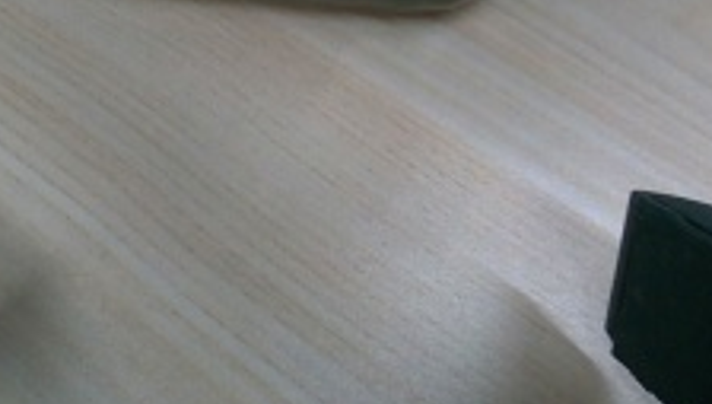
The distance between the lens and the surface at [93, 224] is 105 mm.
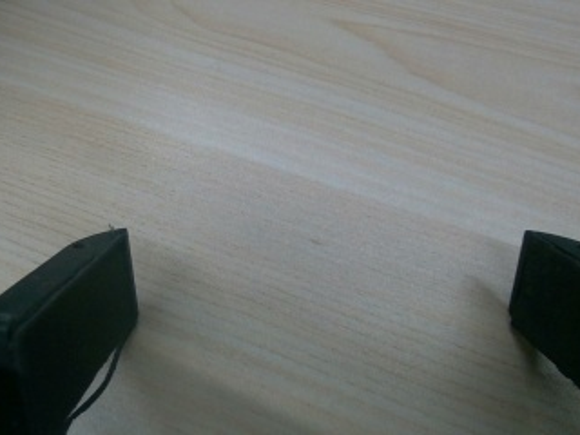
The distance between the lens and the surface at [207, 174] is 122 mm.
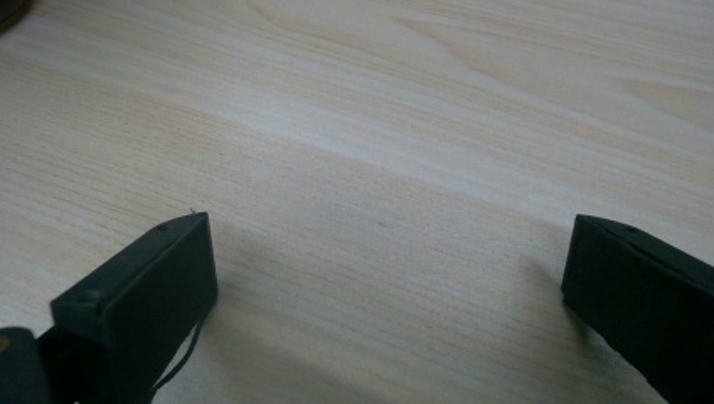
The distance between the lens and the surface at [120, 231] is 110 mm.
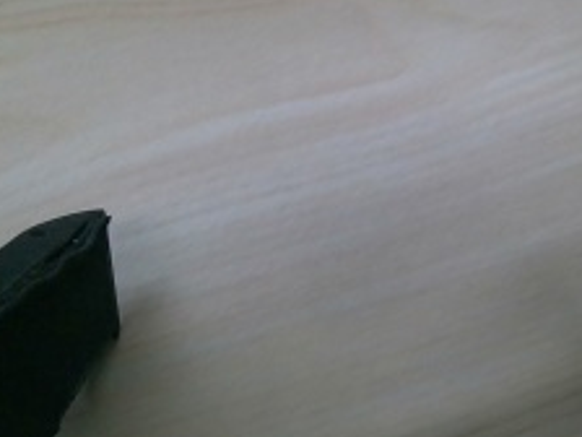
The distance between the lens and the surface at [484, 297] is 102 mm.
